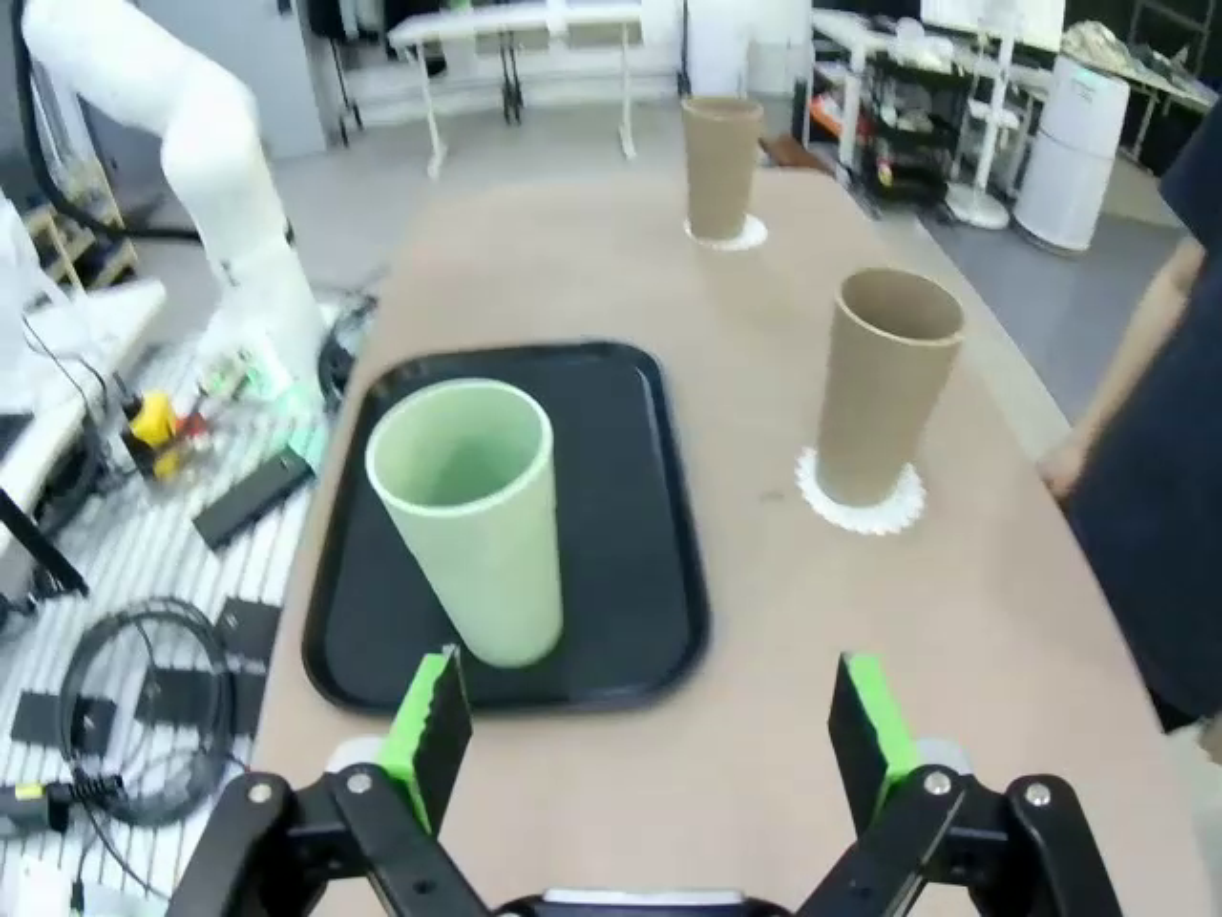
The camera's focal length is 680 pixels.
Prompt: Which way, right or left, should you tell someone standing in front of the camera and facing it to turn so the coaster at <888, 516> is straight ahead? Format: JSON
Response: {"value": "left"}

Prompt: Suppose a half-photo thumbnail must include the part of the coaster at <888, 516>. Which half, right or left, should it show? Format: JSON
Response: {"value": "right"}

